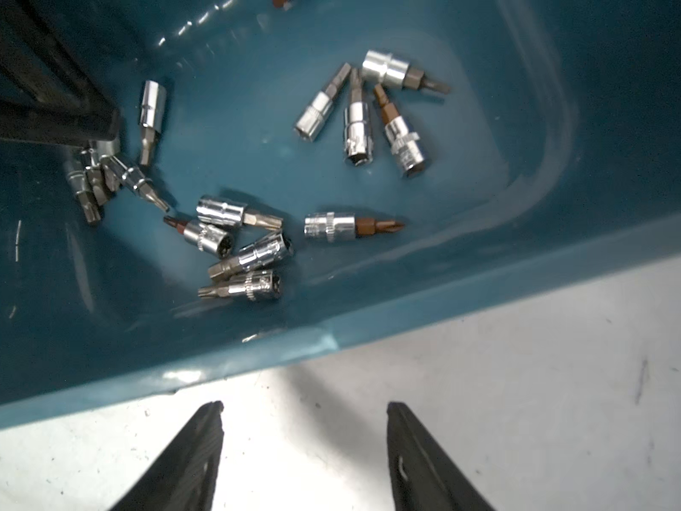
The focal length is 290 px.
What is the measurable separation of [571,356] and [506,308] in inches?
0.95

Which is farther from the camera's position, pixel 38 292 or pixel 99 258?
pixel 99 258

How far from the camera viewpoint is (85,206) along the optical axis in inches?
5.21

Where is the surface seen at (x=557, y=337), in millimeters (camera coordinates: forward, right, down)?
(111, 75, 27)

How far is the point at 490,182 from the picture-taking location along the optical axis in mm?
118

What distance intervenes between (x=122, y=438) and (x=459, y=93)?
0.208 meters

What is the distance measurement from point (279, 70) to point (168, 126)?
62 mm

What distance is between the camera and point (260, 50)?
0.134 m

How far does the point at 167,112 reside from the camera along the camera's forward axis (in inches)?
5.41

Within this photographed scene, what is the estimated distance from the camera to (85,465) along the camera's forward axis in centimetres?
12.6

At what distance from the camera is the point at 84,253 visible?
131 mm

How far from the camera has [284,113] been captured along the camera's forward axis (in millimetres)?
129

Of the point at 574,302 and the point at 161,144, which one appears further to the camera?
the point at 161,144

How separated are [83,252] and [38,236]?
0.019 metres

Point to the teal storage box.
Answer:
(635, 133)

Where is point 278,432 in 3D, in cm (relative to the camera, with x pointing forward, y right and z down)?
(11.8, -2.7, 6.9)

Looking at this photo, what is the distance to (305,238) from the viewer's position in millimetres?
123
